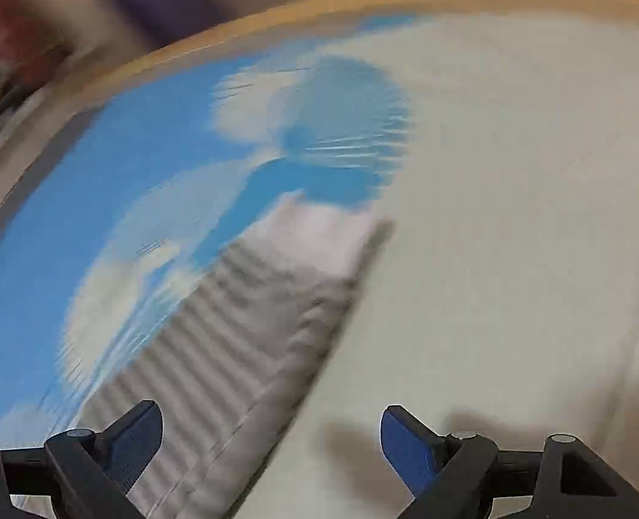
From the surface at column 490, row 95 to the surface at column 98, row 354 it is 42.2 cm.
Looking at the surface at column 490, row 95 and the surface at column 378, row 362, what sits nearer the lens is the surface at column 378, row 362.
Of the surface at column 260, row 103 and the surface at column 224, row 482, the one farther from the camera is the surface at column 260, row 103.
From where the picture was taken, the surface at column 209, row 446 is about 25.5 cm away.
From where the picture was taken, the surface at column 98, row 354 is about 38.1 cm away.
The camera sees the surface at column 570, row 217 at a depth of 24.3 cm.
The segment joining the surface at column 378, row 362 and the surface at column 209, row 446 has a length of 11.7 cm.
